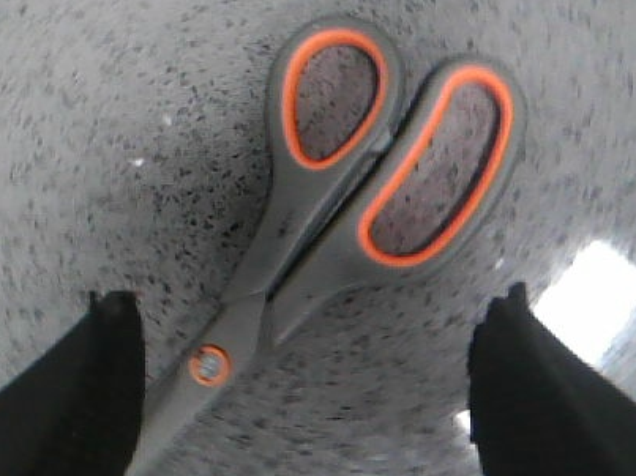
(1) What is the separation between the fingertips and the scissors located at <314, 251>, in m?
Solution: 0.108 m.
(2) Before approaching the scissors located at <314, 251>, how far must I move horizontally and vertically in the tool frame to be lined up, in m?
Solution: 0.002 m to the right, 0.040 m down.
